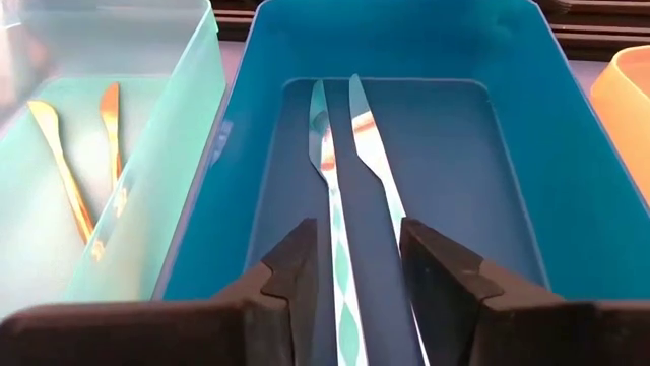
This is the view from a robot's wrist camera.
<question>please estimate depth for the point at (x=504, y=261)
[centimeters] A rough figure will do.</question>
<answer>18 centimeters.</answer>
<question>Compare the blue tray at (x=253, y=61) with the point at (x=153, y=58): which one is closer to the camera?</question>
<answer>The blue tray at (x=253, y=61).</answer>
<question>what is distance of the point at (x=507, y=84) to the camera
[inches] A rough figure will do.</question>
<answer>9 inches.</answer>
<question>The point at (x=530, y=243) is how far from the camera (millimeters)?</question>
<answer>190 millimeters.</answer>
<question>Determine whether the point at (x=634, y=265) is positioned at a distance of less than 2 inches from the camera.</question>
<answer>No.</answer>
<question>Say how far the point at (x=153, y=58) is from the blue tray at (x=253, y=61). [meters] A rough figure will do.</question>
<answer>0.14 meters.</answer>
